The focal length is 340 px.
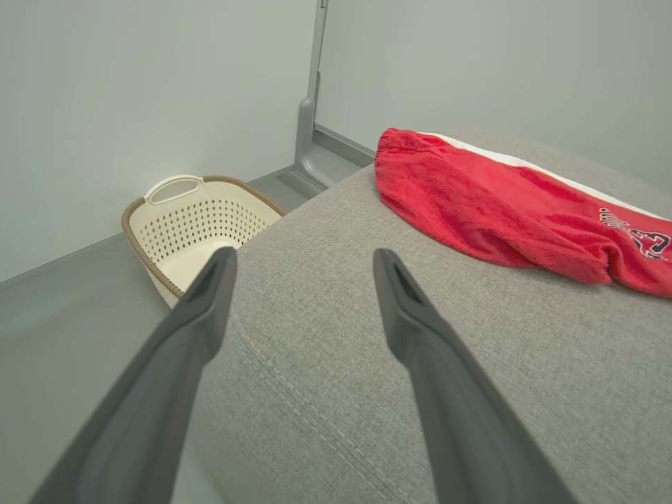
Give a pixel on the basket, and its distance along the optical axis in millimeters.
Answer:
(197, 217), 655 millimeters

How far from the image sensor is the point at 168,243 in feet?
2.07

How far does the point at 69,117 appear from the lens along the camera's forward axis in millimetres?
407

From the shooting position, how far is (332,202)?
32.1cm

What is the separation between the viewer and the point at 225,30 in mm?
522

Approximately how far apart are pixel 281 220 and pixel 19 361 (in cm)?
48.7

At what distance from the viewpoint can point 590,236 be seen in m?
0.25

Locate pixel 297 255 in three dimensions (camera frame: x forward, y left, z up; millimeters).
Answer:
(259, 30, -2)

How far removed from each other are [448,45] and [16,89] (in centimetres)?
80.3

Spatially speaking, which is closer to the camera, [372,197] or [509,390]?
[509,390]

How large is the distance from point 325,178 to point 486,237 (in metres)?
0.63

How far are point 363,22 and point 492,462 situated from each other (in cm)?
100.6

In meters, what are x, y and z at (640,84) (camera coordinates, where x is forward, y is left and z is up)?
(0.624, -0.529, 0.292)

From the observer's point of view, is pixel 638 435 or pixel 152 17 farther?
pixel 152 17

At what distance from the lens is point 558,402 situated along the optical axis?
198mm

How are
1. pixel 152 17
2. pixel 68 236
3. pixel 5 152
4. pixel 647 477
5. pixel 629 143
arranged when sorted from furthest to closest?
1. pixel 629 143
2. pixel 68 236
3. pixel 152 17
4. pixel 5 152
5. pixel 647 477

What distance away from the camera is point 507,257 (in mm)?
258

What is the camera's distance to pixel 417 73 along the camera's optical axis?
838 millimetres
